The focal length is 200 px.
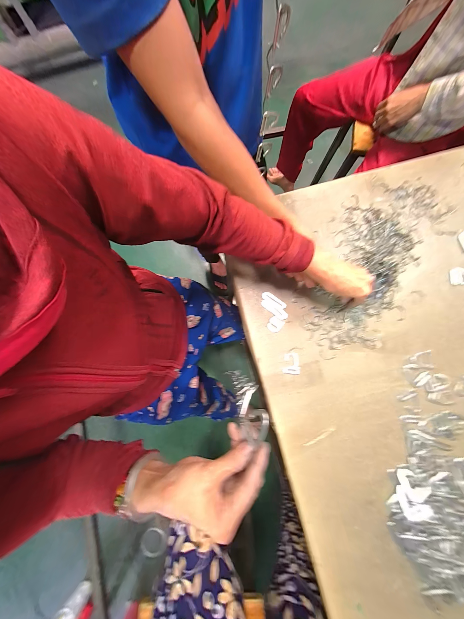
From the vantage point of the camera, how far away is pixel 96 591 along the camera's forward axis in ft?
3.396

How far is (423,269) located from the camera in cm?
44.3

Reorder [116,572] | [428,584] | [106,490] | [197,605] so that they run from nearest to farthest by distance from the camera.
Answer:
[106,490]
[428,584]
[197,605]
[116,572]

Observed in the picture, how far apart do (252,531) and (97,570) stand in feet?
3.565

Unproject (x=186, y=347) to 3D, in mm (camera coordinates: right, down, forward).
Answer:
(-108, 88, 462)

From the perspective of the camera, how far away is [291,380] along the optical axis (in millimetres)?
400

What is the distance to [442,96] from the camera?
0.494 m

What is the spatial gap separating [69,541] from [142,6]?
7.305 feet

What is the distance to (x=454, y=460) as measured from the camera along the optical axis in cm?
36.9

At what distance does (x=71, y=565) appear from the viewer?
3.667 ft

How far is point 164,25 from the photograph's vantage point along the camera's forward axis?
187mm

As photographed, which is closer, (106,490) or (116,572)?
(106,490)

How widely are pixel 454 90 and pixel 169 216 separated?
76.8 centimetres

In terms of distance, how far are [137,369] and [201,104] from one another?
34.0 centimetres

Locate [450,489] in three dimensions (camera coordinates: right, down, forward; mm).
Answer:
(395, 324, 356)

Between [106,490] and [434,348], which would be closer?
[106,490]

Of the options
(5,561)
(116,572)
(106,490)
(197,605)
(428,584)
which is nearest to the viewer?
(106,490)

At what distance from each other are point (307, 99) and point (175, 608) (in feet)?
5.077

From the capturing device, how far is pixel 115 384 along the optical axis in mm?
237

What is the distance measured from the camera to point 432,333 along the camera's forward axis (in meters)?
0.413

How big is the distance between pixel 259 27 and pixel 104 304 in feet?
1.743

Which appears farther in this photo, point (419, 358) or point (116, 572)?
point (116, 572)

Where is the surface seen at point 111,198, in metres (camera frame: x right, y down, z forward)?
(-0.103, -0.094, 0.168)
